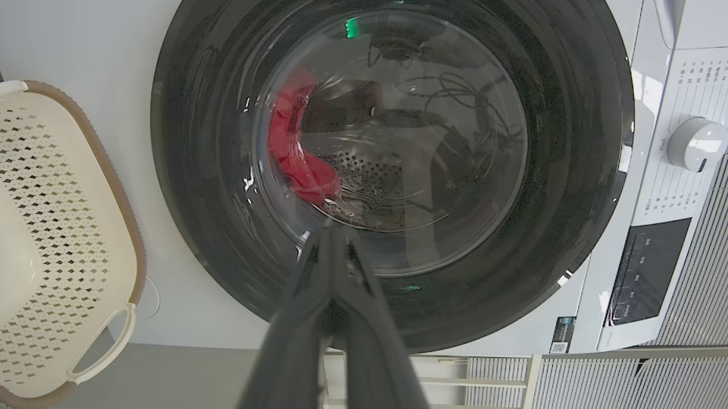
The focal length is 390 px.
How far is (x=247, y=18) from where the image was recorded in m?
0.313

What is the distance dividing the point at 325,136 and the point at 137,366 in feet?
1.780

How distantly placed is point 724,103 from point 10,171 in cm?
73.8

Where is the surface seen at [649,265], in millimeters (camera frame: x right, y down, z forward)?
(326, 69, 457)

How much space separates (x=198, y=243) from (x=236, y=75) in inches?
7.13

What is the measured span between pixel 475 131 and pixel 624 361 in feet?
4.677

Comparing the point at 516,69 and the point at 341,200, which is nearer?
the point at 516,69

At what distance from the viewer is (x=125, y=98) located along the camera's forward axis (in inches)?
14.99

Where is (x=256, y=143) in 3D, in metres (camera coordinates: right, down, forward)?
(-0.119, -0.067, 0.411)

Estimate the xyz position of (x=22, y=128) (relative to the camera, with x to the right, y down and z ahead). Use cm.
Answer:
(-35.3, -7.7, 36.2)

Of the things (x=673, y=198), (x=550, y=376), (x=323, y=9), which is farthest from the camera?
(x=550, y=376)

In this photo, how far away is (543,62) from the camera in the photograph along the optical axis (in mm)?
327

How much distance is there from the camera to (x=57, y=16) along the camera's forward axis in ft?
1.129

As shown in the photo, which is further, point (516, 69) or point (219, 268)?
point (219, 268)

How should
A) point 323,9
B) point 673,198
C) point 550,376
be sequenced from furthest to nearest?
point 550,376
point 673,198
point 323,9

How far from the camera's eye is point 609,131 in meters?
0.336

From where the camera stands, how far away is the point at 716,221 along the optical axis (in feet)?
3.805

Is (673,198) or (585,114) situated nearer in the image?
(585,114)

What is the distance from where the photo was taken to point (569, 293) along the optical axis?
46.9 centimetres

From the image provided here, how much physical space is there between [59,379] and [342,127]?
0.378 meters

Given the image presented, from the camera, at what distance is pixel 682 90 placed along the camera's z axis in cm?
35.7

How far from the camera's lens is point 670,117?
0.369 m

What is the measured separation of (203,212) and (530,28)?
35.2 cm
